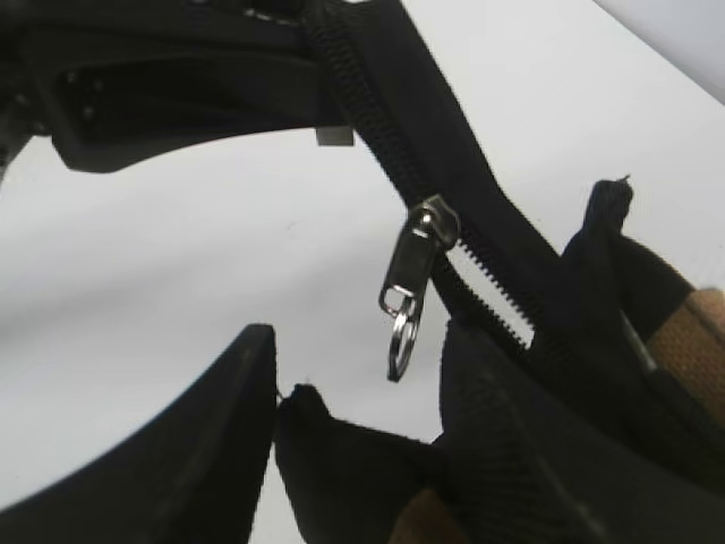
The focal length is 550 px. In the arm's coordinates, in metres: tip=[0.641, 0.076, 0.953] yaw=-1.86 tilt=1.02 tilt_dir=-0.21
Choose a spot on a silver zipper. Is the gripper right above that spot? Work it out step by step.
Silver zipper: pixel (432, 229)
Where the gripper would land: (402, 507)
Gap right in the image ≈ 0.018 m
Gap up in the image ≈ 0.020 m
Image right, in the arm's axes = (cos(yaw), sin(yaw)) = (cos(-1.86), sin(-1.86)) = (-0.285, -0.958)
Image up, in the arm's axes = (-sin(yaw), cos(yaw)) = (0.958, -0.285)
Move = gap right × image right + gap up × image up = 0.018 × (-0.285, -0.958) + 0.020 × (0.958, -0.285) = (0.014, -0.023) m
Goal = tip + move = (0.641, 0.076) + (0.014, -0.023) = (0.655, 0.053) m
Length of the move = √(0.014² + (-0.023)²) = 0.027 m
Lined up (within 0.02 m)? 0.027 ≥ 0.02, so no
